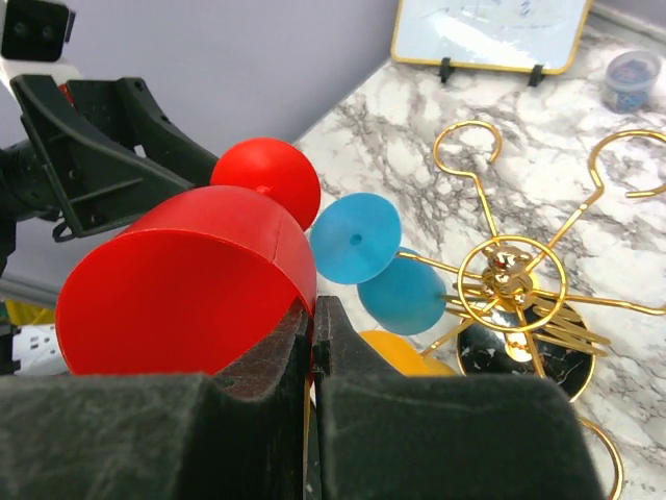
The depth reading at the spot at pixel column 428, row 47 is 69.8 cm.
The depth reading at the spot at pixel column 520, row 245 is 55.6 cm.
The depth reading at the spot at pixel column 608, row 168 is 54.8 cm.
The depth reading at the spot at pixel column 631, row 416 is 44.4 cm.
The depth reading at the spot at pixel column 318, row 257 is 31.6 cm.
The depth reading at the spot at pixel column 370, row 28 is 76.5 cm.
